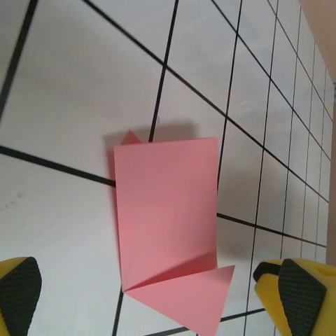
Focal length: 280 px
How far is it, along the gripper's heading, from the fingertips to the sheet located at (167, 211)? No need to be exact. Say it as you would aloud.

One hundred millimetres

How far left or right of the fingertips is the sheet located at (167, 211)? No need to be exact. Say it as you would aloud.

Seven millimetres right

